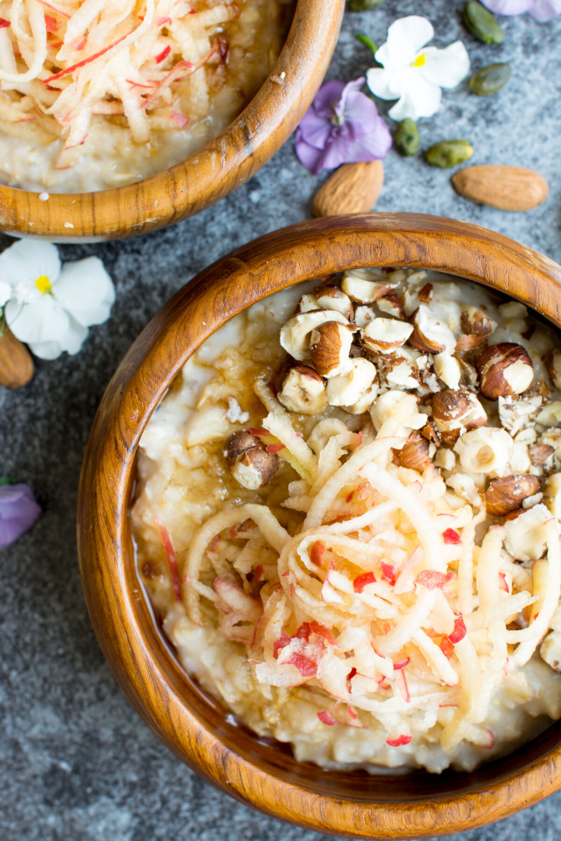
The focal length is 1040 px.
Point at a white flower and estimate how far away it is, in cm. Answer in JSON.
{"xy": [415, 69], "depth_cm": 25.9}
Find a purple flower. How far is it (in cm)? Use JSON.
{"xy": [341, 129], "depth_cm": 26.2}
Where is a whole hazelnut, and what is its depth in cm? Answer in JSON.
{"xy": [456, 413], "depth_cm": 21.9}
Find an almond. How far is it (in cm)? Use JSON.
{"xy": [502, 187], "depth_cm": 26.2}
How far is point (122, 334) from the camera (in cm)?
26.8
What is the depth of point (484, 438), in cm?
21.9
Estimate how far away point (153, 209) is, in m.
0.22
